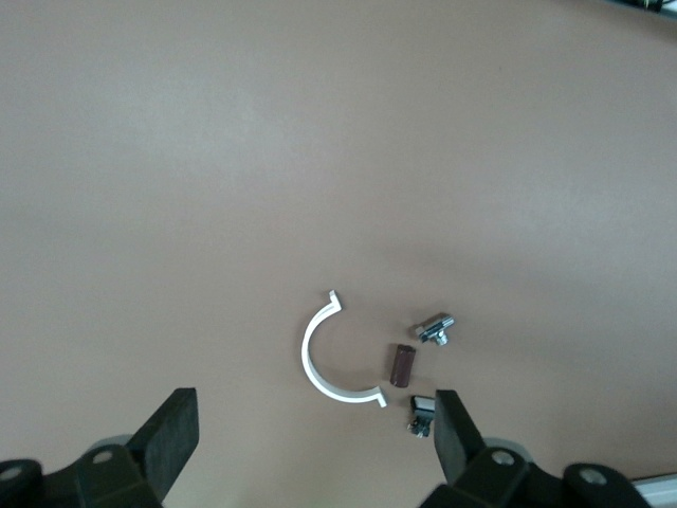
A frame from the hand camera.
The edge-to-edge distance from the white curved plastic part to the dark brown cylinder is 0.7 in.
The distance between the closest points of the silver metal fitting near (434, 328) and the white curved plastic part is 3.6 in.
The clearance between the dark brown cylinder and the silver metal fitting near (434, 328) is 0.7 in.
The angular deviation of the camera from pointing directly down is 9 deg.
